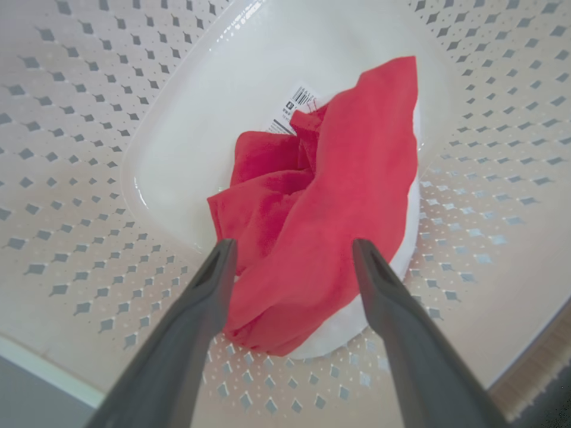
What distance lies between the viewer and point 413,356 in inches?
2.44

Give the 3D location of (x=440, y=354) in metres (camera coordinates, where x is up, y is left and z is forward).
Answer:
(-0.029, -0.032, 0.059)

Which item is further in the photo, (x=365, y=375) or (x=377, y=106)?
(x=365, y=375)

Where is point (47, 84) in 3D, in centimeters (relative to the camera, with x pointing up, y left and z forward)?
(5.6, 10.3, 12.7)

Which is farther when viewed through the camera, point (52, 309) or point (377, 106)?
point (52, 309)

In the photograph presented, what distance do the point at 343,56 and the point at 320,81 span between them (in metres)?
0.03

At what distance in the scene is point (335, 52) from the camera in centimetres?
23.0

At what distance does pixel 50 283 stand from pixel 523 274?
22.7cm

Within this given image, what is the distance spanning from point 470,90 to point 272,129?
0.14 m

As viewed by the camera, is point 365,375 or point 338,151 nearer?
point 338,151

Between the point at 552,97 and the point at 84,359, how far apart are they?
0.870 feet

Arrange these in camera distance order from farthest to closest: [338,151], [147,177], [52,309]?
[147,177] > [52,309] > [338,151]

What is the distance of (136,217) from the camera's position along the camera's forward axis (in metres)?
0.22

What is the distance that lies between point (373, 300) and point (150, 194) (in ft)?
0.68

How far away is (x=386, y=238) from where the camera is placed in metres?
0.14

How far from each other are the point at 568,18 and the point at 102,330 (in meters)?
0.27

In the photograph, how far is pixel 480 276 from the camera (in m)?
0.14

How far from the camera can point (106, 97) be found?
167 mm

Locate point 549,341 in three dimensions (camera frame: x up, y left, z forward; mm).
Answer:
(-48, -99, 102)

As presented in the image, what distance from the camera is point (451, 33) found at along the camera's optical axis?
16.9cm

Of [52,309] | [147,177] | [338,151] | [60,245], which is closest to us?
[338,151]

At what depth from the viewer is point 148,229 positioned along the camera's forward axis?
22.2cm

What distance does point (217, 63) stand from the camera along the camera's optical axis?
8.86 inches
